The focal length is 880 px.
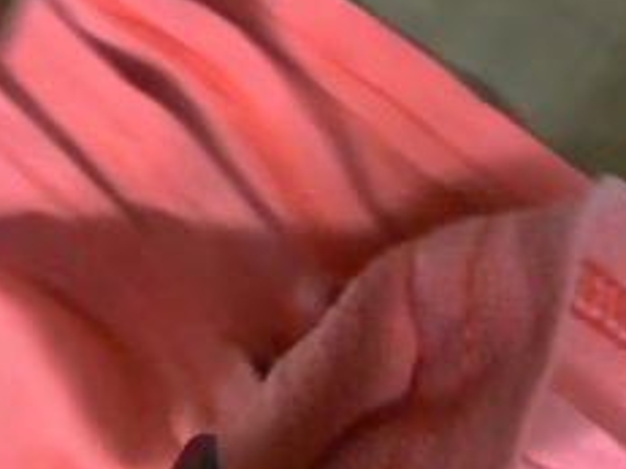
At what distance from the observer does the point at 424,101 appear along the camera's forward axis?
0.133 meters

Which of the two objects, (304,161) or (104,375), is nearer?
(304,161)

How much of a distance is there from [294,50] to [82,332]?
6.8 cm

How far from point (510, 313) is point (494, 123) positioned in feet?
0.092

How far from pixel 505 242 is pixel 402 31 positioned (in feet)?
0.121

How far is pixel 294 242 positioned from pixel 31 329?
0.056m

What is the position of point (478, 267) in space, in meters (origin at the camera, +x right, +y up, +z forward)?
(0.023, -0.004, 0.125)

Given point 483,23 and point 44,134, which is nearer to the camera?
point 483,23

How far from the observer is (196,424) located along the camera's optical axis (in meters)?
0.159

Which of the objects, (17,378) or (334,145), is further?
(17,378)

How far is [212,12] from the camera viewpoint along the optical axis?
0.447 feet

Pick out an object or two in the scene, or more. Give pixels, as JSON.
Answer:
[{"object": "red T-shirt", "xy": [434, 334]}]

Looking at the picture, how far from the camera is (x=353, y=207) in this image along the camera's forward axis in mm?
139

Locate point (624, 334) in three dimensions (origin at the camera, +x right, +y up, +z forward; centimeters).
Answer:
(4.3, -1.4, 12.5)

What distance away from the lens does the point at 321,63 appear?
13.8 centimetres

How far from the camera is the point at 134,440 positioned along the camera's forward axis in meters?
0.162

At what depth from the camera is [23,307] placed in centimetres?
16.6

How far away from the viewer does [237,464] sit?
85mm
